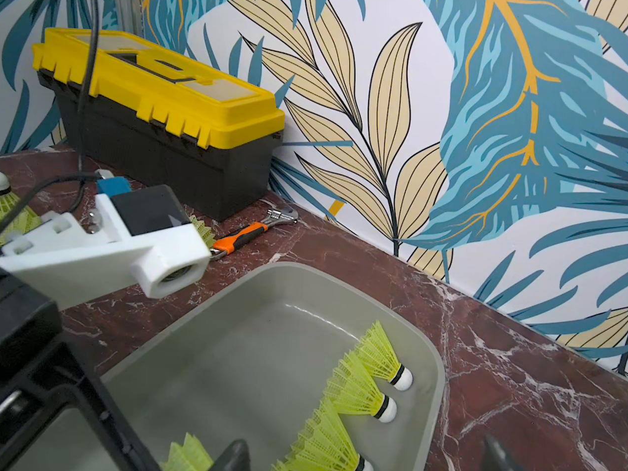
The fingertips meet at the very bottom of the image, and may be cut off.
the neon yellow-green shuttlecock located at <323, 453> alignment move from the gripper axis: Left: 37 mm, then down: 184 mm
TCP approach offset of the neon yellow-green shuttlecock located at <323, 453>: 133 mm
